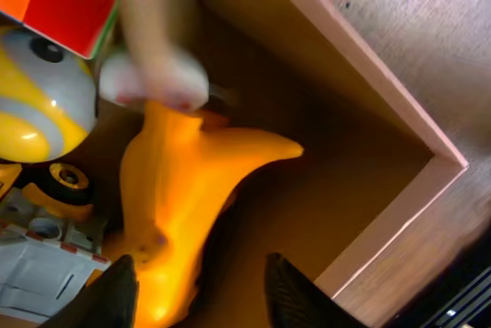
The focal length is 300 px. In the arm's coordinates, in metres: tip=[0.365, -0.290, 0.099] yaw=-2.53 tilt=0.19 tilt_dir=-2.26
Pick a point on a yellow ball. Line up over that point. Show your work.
Yellow ball: at (19, 87)
Spot straight below the gripper: (184, 202)
Error right in the image ≈ -0.060 m
Error up in the image ≈ 0.052 m
Image right, in the arm's axes = (cos(yaw), sin(yaw)) = (cos(-2.53), sin(-2.53)) = (-0.819, -0.574)
Image up, in the arm's axes = (-sin(yaw), cos(yaw)) = (0.574, -0.819)
Move = error right × image right + error up × image up = -0.060 × (-0.819, -0.574) + 0.052 × (0.574, -0.819) = (0.079, -0.008) m
Goal = tip + move = (0.365, -0.290) + (0.079, -0.008) = (0.444, -0.298) m
Length of the move = √(0.079² + (-0.008)²) = 0.079 m
Lined up before moving (within 0.02 m)? 0.079 ≥ 0.02, so no
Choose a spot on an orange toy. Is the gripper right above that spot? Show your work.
Orange toy: at (187, 164)
Spot straight below the gripper: (184, 202)
Error right in the image ≈ 0.001 m
Error up in the image ≈ 0.017 m
Image right, in the arm's axes = (cos(yaw), sin(yaw)) = (cos(-2.53), sin(-2.53)) = (-0.819, -0.574)
Image up, in the arm's axes = (-sin(yaw), cos(yaw)) = (0.574, -0.819)
Move = error right × image right + error up × image up = 0.001 × (-0.819, -0.574) + 0.017 × (0.574, -0.819) = (0.009, -0.014) m
Goal = tip + move = (0.365, -0.290) + (0.009, -0.014) = (0.374, -0.304) m
Length of the move = √(0.009² + (-0.014)²) = 0.017 m
Lined up (within 0.02 m)? 0.017 < 0.02, so yes
